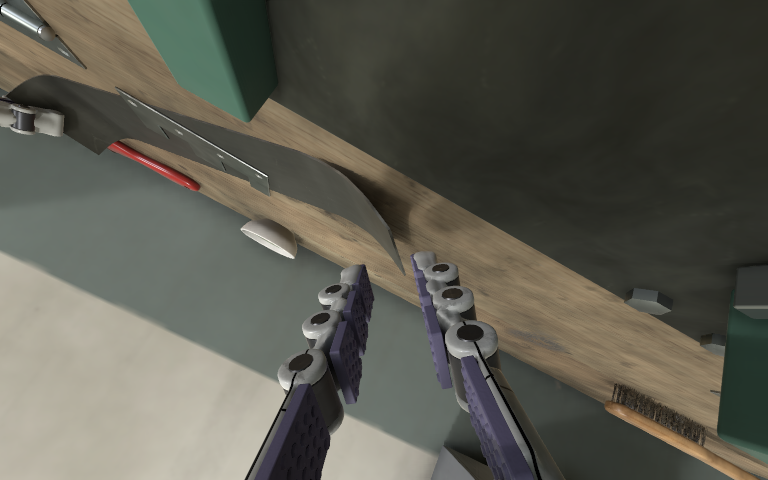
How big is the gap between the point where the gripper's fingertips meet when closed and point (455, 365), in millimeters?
63

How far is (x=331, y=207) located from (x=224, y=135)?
0.306 ft

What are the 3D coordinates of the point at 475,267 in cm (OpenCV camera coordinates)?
(7.1, 2.1, 23.3)

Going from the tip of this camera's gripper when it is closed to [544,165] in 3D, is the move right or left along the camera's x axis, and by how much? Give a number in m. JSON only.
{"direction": "right", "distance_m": 0.046}

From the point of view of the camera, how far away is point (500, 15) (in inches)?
2.46

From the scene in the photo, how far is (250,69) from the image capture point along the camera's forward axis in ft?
0.306

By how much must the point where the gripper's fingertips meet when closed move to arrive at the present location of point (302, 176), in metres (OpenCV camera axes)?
(-0.064, -0.073, 0.074)

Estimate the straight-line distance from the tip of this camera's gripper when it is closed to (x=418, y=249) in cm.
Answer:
11.2

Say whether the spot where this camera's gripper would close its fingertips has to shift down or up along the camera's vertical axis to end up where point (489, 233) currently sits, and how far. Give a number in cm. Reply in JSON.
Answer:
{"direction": "up", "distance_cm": 3.0}

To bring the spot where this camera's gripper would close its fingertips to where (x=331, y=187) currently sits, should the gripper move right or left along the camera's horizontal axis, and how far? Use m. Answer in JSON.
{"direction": "left", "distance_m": 0.041}

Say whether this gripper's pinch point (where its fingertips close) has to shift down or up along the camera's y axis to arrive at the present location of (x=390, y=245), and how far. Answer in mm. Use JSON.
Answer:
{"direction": "up", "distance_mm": 23}

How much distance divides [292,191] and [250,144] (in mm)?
59

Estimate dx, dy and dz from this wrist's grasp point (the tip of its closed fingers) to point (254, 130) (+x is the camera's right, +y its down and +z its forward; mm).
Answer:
(-87, -96, 45)

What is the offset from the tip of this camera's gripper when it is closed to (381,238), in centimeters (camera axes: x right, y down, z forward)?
(-0.6, -2.7, 6.9)

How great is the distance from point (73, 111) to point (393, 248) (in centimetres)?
38.2

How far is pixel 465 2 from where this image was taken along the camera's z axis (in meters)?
0.063

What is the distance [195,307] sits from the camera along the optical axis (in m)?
0.454

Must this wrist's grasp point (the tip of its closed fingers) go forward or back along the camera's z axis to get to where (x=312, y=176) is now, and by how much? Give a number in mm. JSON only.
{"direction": "forward", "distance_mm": 65}

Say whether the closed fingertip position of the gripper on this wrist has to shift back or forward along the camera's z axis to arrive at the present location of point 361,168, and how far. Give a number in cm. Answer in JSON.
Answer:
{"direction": "forward", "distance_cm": 2.6}

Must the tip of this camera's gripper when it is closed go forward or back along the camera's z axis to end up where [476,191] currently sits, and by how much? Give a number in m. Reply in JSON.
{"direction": "back", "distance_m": 0.026}
